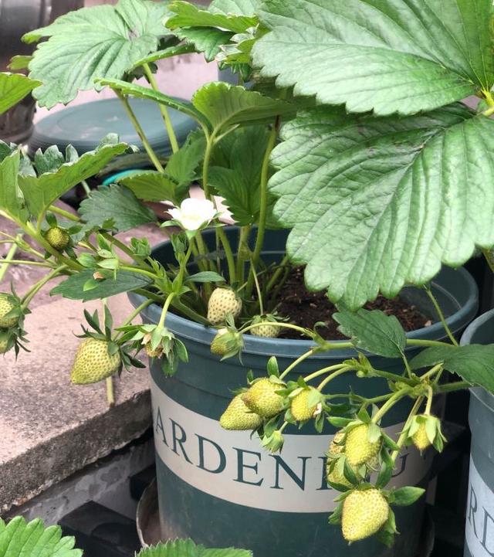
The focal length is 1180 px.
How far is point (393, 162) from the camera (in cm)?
62.5
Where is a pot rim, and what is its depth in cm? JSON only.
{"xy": [305, 345], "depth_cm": 71.8}
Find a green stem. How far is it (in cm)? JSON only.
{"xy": [263, 200], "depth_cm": 76.9}
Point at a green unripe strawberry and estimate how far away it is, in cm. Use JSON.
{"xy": [363, 514], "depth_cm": 60.9}
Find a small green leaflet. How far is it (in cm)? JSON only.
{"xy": [65, 177], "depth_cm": 68.2}
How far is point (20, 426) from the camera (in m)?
0.893
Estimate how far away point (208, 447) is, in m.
0.789
